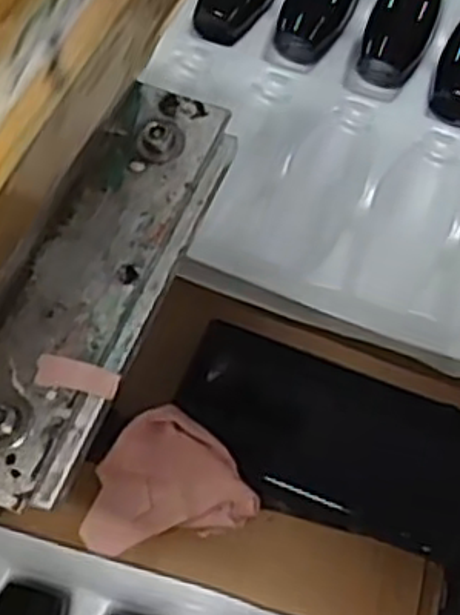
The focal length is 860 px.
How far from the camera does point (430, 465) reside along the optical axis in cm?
59.7

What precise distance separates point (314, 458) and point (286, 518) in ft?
0.479

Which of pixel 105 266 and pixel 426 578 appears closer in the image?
pixel 105 266

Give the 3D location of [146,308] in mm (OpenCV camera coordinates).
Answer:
(-25, -1, 269)

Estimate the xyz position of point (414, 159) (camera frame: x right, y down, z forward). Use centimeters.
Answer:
(10.1, -8.1, 46.1)

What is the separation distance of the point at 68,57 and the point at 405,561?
336 millimetres

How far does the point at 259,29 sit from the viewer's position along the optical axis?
1.633 ft

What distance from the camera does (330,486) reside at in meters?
0.588

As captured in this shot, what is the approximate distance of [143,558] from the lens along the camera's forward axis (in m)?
0.451

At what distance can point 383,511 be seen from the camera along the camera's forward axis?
1.896ft

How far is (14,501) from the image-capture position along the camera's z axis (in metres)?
0.245

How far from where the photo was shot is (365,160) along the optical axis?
1.525 ft

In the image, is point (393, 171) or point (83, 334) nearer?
point (83, 334)

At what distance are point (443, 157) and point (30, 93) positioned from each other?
0.316m

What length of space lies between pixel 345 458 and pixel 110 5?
1.461ft

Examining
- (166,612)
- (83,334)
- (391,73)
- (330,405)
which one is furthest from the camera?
(330,405)

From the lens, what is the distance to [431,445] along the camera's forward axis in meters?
0.608

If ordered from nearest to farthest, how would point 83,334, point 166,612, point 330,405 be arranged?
point 83,334 → point 166,612 → point 330,405

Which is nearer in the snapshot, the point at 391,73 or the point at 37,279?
the point at 37,279

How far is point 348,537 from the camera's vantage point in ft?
1.494

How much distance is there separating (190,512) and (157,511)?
1.6 cm

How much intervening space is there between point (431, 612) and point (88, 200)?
28.6 cm

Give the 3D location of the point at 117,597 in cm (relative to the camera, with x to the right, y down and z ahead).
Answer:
(-4.9, 13.0, 42.8)
